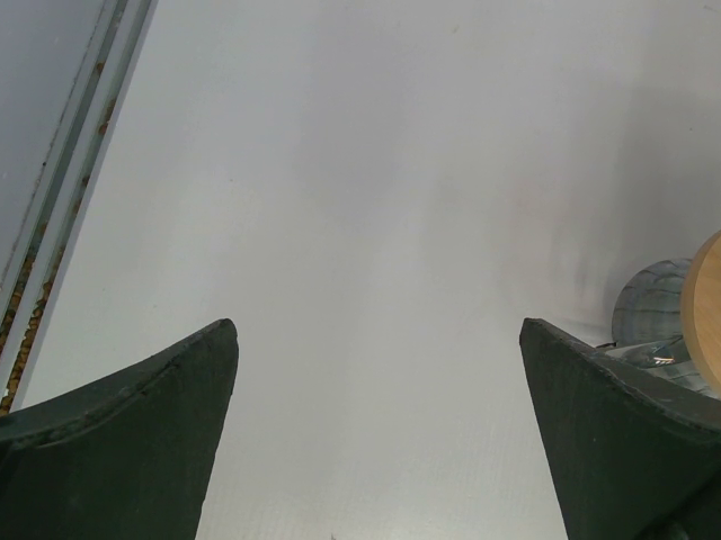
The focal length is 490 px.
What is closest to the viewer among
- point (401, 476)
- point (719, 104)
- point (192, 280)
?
point (401, 476)

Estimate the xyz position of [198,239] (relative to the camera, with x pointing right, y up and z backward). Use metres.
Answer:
(-0.119, 0.023, -0.364)

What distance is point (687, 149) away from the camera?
376 mm

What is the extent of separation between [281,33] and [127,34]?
0.445ft

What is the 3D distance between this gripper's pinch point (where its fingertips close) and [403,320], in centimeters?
20.7

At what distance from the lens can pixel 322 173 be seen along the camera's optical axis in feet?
1.220

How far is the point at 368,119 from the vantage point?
379 millimetres

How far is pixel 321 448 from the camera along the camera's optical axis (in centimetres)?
34.0

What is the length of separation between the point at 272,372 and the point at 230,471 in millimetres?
73

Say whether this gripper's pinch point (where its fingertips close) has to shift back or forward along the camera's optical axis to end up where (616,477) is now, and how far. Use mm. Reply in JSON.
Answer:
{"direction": "back", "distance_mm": 62}

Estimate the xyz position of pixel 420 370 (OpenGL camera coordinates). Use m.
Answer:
(0.044, -0.073, -0.348)

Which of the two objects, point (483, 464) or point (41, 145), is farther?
point (41, 145)

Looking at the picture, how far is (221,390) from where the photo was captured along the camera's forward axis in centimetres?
13.6

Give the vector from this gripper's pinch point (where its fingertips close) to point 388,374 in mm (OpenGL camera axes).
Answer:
(14, -57, -199)

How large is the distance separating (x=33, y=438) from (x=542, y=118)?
1.293 ft

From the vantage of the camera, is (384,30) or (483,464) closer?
(483,464)

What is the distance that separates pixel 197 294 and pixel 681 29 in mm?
449

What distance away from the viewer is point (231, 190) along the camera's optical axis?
0.370 m

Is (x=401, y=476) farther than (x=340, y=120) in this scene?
No

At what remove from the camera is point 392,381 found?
1.139 ft

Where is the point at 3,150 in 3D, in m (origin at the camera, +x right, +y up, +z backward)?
(-0.267, 0.090, -0.374)

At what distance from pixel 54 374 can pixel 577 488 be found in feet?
1.182

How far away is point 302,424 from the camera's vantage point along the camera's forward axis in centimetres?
34.3

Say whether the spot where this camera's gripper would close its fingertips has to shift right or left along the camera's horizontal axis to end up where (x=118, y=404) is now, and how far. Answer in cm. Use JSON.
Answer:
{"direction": "left", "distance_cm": 4.8}

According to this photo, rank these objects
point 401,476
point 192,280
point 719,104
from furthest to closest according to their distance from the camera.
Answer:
1. point 719,104
2. point 192,280
3. point 401,476

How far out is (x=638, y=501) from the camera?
8.0 centimetres

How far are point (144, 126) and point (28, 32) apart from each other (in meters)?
0.106
